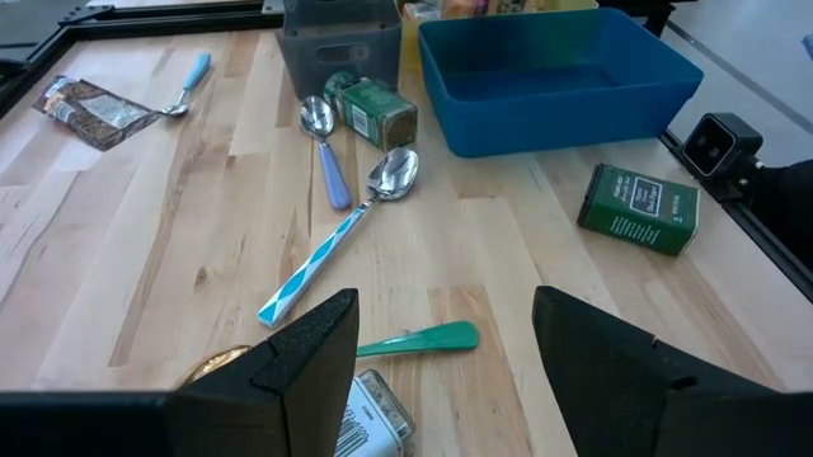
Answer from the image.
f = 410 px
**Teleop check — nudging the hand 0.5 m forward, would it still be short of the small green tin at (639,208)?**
nope

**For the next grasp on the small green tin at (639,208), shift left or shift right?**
right

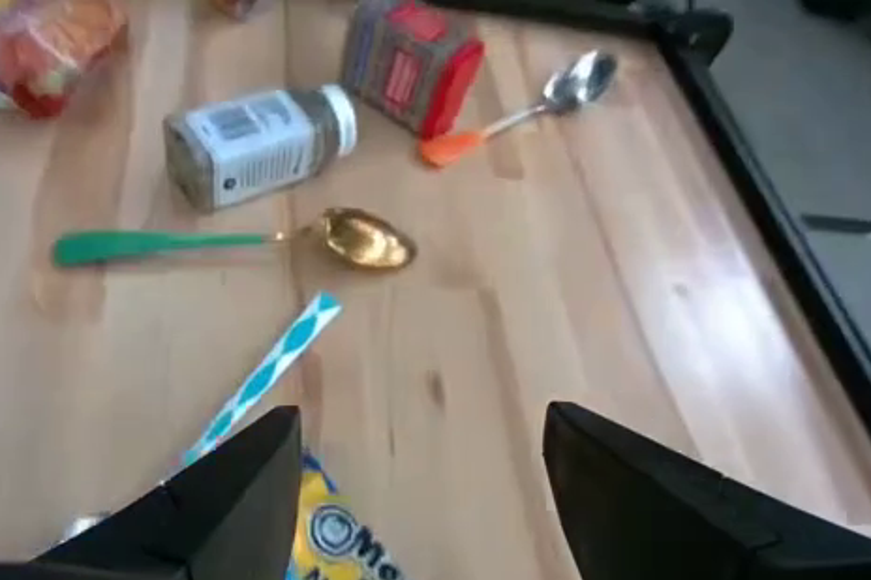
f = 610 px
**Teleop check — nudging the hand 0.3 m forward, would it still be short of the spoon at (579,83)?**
yep

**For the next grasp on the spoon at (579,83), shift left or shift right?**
right

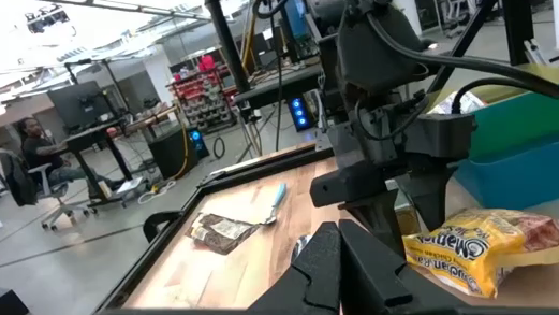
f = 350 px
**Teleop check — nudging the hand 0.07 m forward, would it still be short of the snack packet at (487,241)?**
yep

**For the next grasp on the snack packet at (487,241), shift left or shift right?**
right

